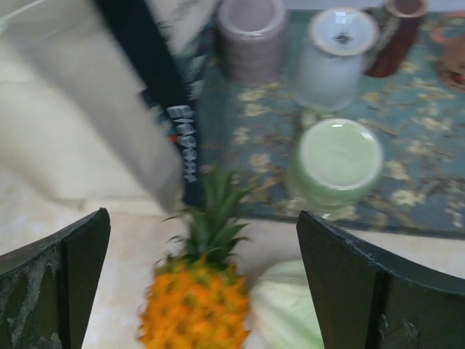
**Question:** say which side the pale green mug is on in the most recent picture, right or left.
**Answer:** right

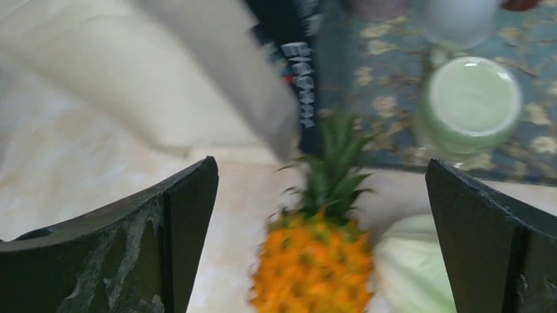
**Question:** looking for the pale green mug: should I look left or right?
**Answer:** right

